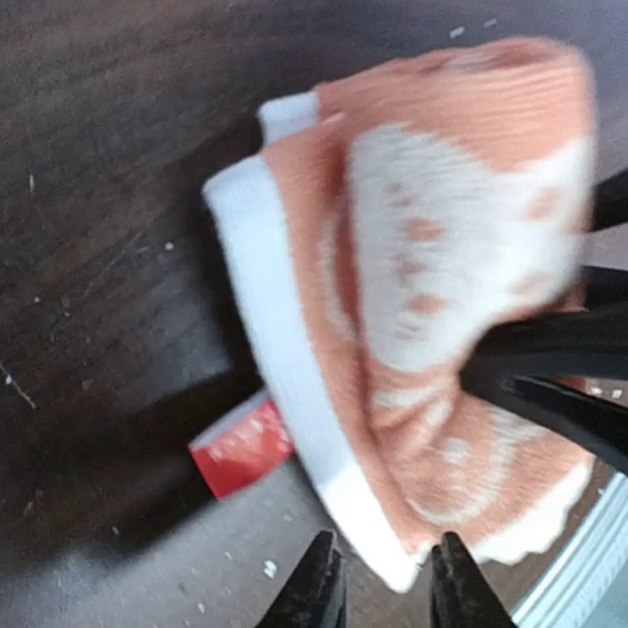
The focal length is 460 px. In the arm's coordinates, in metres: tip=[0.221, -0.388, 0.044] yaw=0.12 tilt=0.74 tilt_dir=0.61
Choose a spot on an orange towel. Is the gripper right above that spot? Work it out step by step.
Orange towel: at (406, 215)
Spot straight below the gripper: (324, 506)
Error right in the picture ≈ -0.002 m
Error up in the picture ≈ 0.071 m
Picture right, in the arm's axes = (cos(yaw), sin(yaw)) = (cos(0.12), sin(0.12)) = (0.993, 0.120)
Picture up, in the arm's axes = (-sin(yaw), cos(yaw)) = (-0.120, 0.993)
Move = error right × picture right + error up × picture up = -0.002 × (0.993, 0.120) + 0.071 × (-0.120, 0.993) = (-0.011, 0.070) m
New position = tip + move = (0.221, -0.388) + (-0.011, 0.070) = (0.210, -0.318) m
Distance to move = √((-0.011)² + 0.070²) = 0.071 m
Lined up (within 0.02 m)? 0.071 ≥ 0.02, so no
